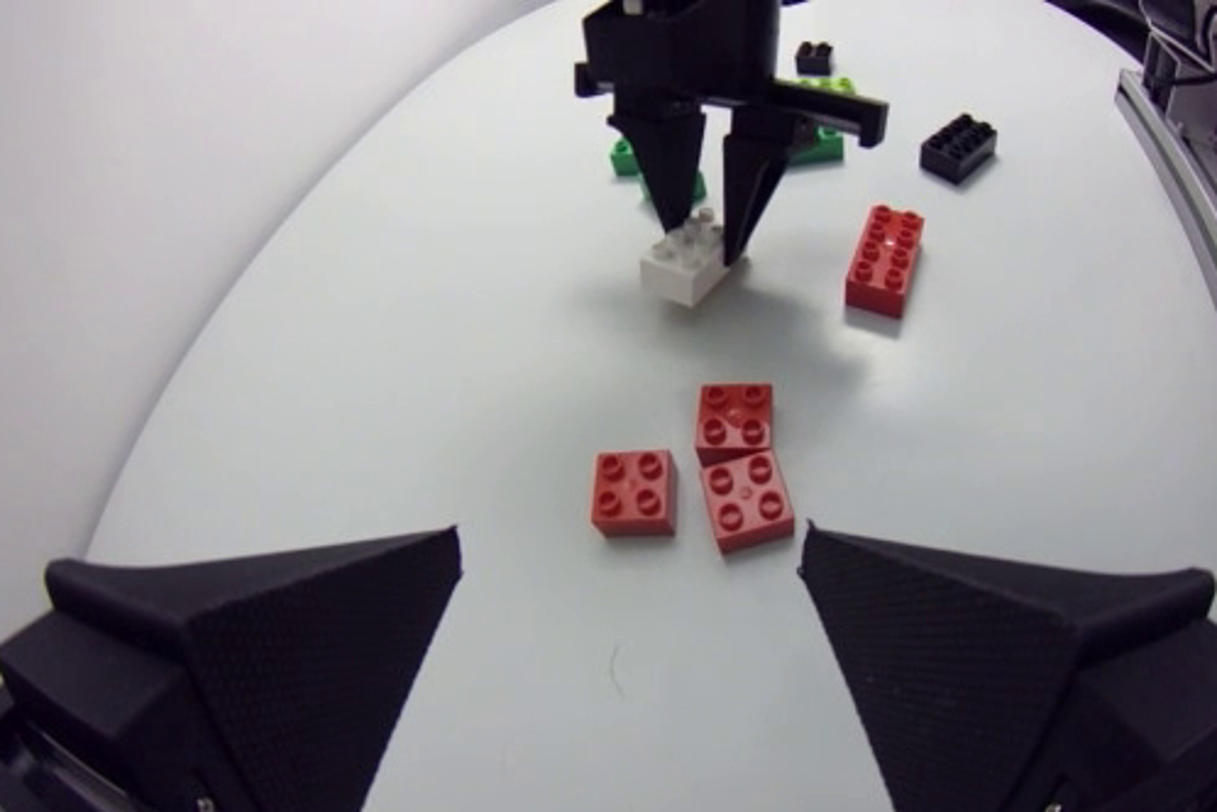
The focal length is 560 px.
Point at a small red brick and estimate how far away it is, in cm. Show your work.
Position in the image: (746, 505)
Edges: (737, 460), (758, 543)
Apparent span = √((758 − 737)² + (543 − 460)²) = 86 px
True span ≈ 3.4 cm
Depth = focal length × true span ÷ apparent span = 560 × 3.4 ÷ 86 = 22.1 cm
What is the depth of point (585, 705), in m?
0.197
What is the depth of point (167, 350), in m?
0.452
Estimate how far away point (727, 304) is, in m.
0.290
